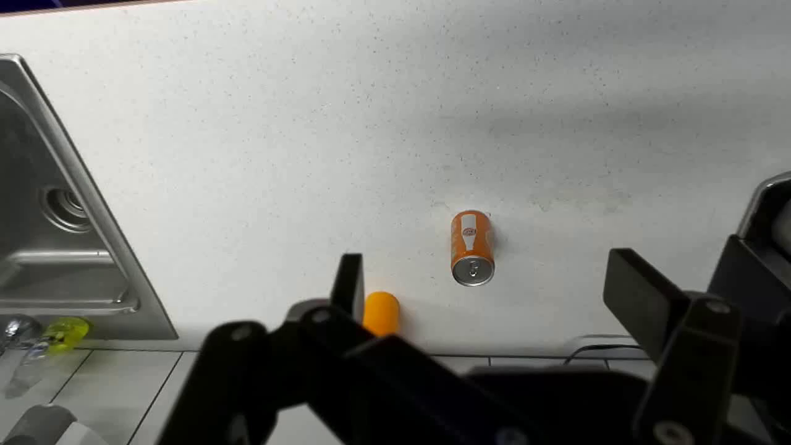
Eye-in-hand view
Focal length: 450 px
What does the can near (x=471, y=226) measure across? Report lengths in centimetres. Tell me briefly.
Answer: The can near (x=471, y=226): about 5.1 centimeters.
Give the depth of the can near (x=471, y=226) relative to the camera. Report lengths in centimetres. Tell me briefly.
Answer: Somewhere near 60.5 centimeters.
